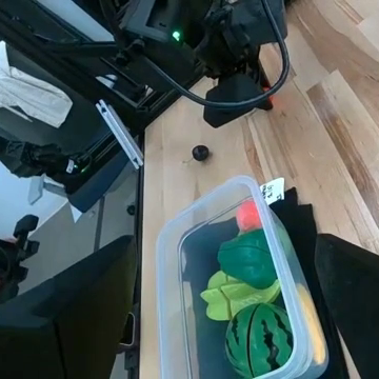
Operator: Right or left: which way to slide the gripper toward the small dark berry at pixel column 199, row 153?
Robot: left
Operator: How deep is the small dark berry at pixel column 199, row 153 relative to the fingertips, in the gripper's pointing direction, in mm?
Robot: 390
